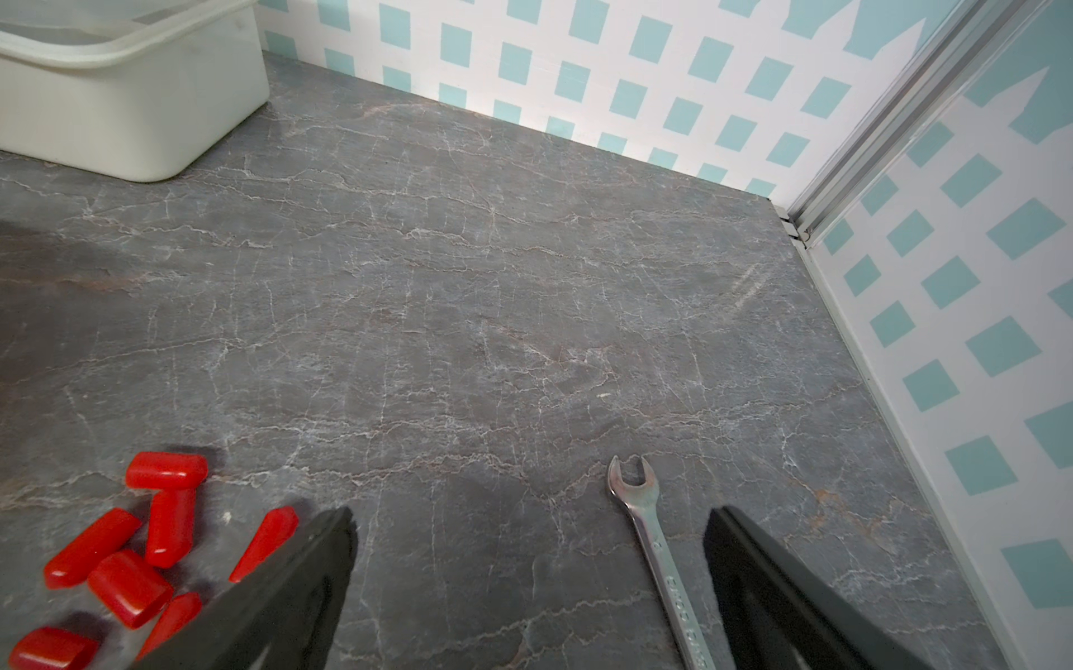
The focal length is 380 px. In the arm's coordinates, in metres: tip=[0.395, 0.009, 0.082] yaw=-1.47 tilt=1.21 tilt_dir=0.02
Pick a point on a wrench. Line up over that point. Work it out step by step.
Wrench: at (639, 498)
Going straight down, the gripper lands at: (491, 591)
Error right in the picture: about 0.068 m
Error up in the picture: about 0.036 m
Picture right, in the arm's axes = (cos(yaw), sin(yaw)) = (cos(-1.47), sin(-1.47)) = (0.101, -0.995)
Picture up, in the arm's axes = (-sin(yaw), cos(yaw)) = (0.995, 0.101)
Move = error right * picture right + error up * picture up = 0.068 * (0.101, -0.995) + 0.036 * (0.995, 0.101) = (0.043, -0.064) m
Goal = tip + move = (0.395, 0.009) + (0.043, -0.064) = (0.438, -0.055) m
Distance to move = sqrt(0.043^2 + (-0.064)^2) = 0.077 m
Lined up before the move (within 0.02 m)? 0.077 >= 0.02, so no
